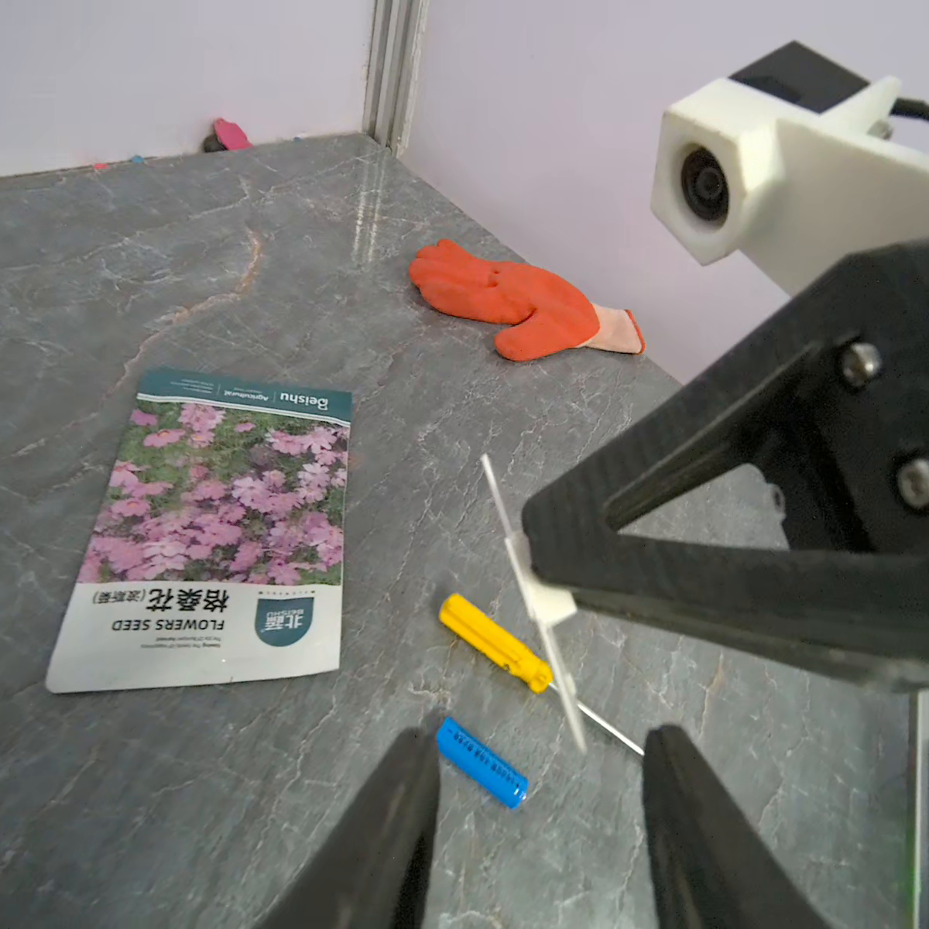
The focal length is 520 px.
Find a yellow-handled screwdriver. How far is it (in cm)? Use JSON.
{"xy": [495, 643], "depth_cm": 27.4}
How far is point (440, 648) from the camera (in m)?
0.278
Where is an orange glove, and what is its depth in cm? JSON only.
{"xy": [514, 299], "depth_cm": 46.4}
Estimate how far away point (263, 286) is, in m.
0.386
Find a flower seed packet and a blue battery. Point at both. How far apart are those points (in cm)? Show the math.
Flower seed packet: pixel (218, 530), depth ≈ 26.3 cm
Blue battery: pixel (481, 762), depth ≈ 24.1 cm
Difference across the image ≈ 16.6 cm
Depth difference = 26.3 - 24.1 = 2.2 cm
Straight-line distance = √(difference across the image² + depth difference²) = √(16.6² + 2.2²) = 16.7 cm
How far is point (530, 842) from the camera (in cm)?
24.1
